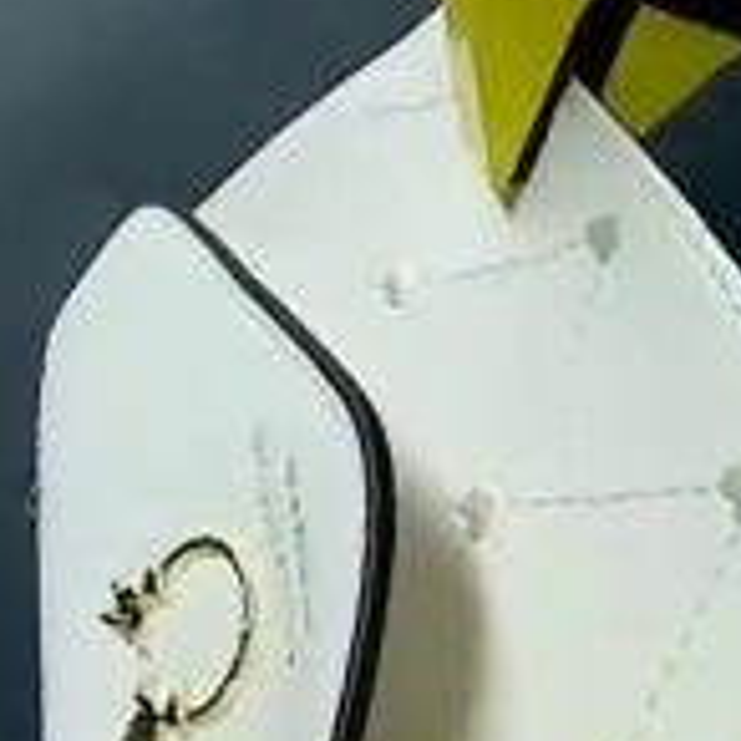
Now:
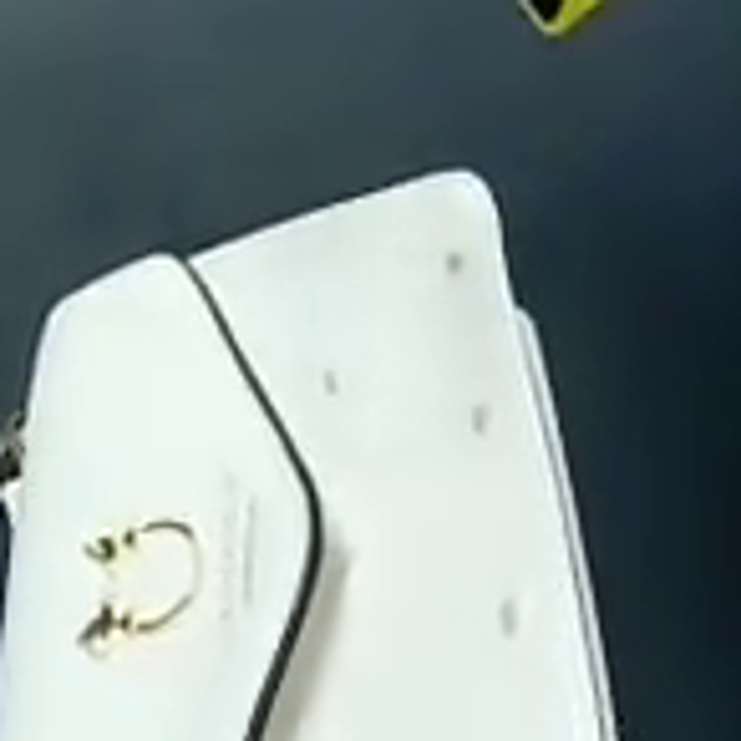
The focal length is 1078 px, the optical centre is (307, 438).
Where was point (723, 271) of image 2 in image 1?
out of view
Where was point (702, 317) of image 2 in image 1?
out of view
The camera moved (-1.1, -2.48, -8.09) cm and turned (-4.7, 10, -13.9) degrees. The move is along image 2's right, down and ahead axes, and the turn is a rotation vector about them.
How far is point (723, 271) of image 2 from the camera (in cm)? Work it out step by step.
Same point in image 1: out of view, so can't triangulate
Estimated depth ≈ 30.0 cm
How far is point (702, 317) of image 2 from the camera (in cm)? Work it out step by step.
Same point in image 1: out of view, so can't triangulate
Estimated depth ≈ 29.4 cm
